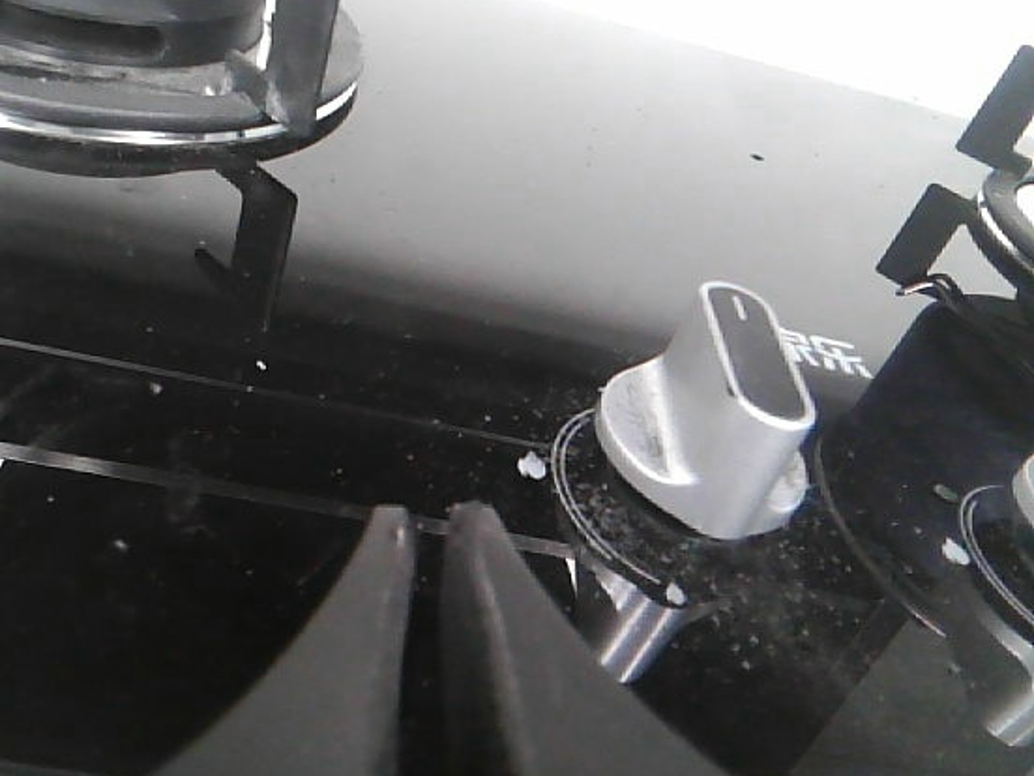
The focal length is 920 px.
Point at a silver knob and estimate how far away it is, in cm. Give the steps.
Position in the image: (716, 405)
Edges: (648, 501), (791, 355)
Size in the image = sqrt((791 - 648)^2 + (501 - 355)^2) = 204 px
Physical size ≈ 3.8 cm
Depth = focal length * physical size / size in the image = 920 * 3.8 / 204 = 17.1 cm
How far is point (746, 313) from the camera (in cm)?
18.3
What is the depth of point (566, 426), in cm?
20.1
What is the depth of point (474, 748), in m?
0.075
